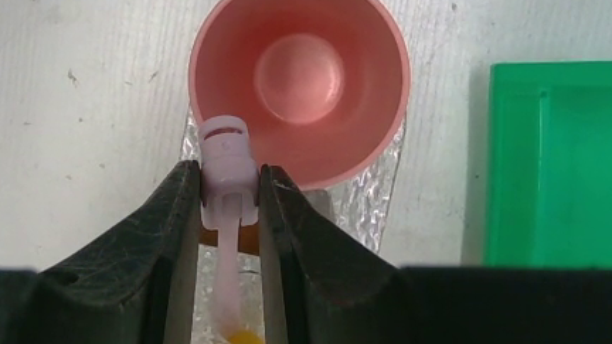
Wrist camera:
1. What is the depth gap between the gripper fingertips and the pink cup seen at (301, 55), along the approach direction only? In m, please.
about 0.133 m
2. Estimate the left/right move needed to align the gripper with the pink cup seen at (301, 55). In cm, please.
right 3.6 cm
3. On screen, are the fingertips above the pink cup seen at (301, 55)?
no
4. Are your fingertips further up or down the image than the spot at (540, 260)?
up
